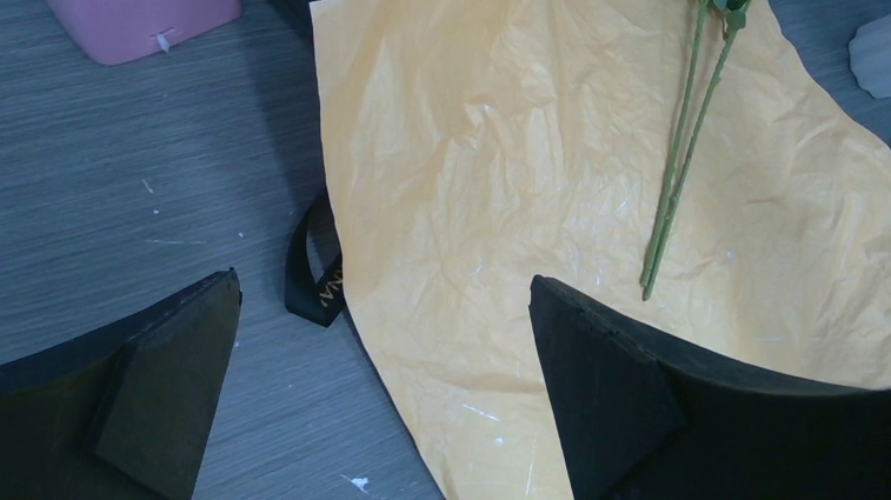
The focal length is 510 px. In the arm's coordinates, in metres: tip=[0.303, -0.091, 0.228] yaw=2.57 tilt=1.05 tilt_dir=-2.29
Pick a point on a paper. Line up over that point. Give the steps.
Paper: at (500, 64)
Going straight down, the gripper lands at: (310, 293)
Offset right in the image ≈ 0.134 m
Offset up in the image ≈ 0.168 m
Image right, in the arm's axes = (cos(yaw), sin(yaw)) = (cos(2.57), sin(2.57)) = (-0.841, 0.541)
Image up, in the arm's axes = (-sin(yaw), cos(yaw)) = (-0.541, -0.841)
Move = offset right · image right + offset up · image up = 0.134 · (-0.841, 0.541) + 0.168 · (-0.541, -0.841) = (-0.204, -0.069) m
New position = tip + move = (0.303, -0.091) + (-0.204, -0.069) = (0.099, -0.160) m
Length of the move = √((-0.204)² + (-0.069)²) = 0.215 m
Lined up before the move (within 0.02 m)? 0.215 ≥ 0.02, so no
